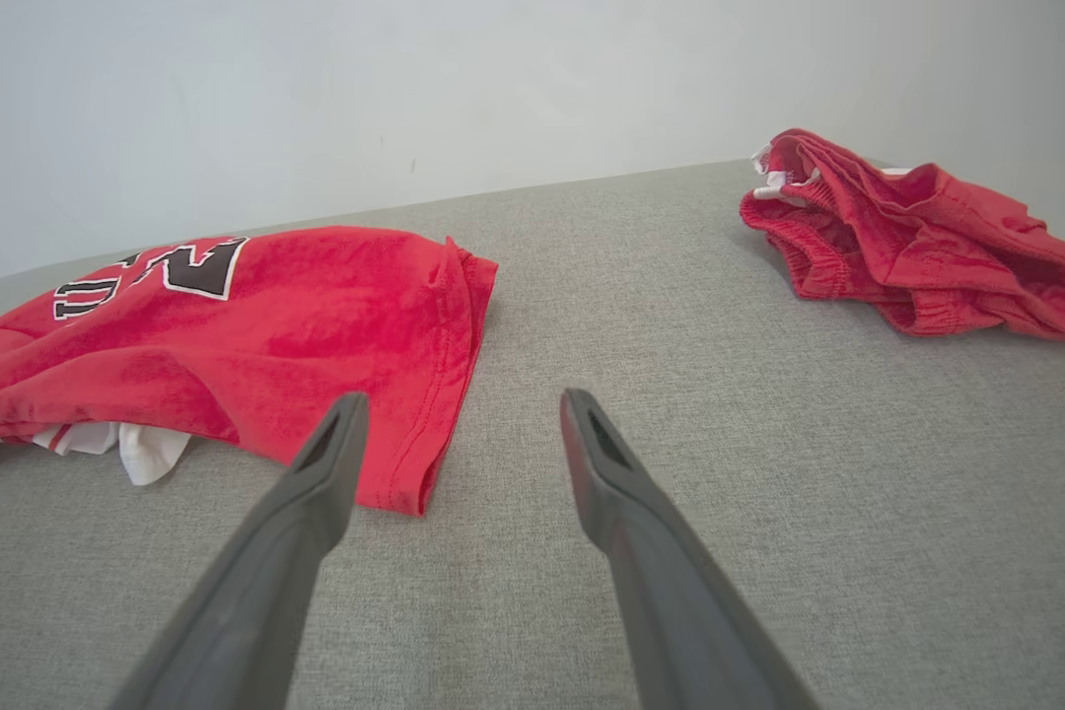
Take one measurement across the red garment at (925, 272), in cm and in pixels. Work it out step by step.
True size: about 6.6 cm
Opposite edges: (905, 331), (957, 179)
Size in the image = sqrt((957 - 905)^2 + (331 - 179)^2) = 161 px
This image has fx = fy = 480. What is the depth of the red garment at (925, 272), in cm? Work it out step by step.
Distance = focal length * true size / size in the image = 480 * 6.6 / 161 = 19.7 cm
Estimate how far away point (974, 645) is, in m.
0.137
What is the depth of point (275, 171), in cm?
62.7
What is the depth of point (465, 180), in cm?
62.2
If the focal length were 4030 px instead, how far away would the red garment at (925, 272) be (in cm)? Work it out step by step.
Distance = focal length * true size / size in the image = 4030 * 6.6 / 161 = 165.2 cm
